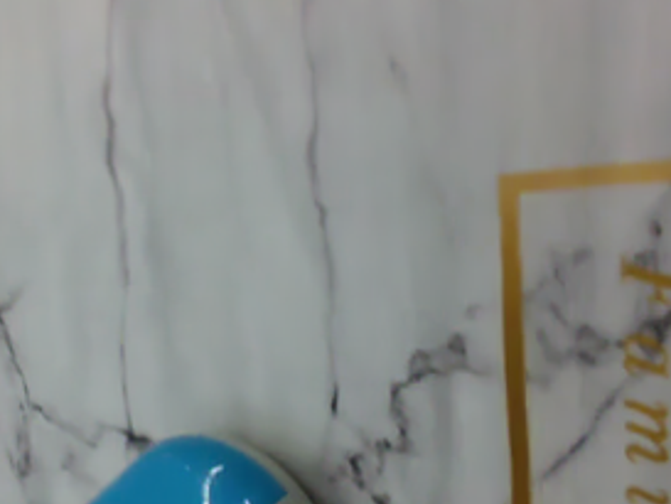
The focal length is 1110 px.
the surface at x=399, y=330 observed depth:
0.334 meters
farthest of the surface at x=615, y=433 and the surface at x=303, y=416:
the surface at x=303, y=416
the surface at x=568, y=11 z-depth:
0.289 meters
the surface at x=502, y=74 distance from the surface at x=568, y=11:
0.023 meters
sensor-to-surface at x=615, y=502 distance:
0.308 meters
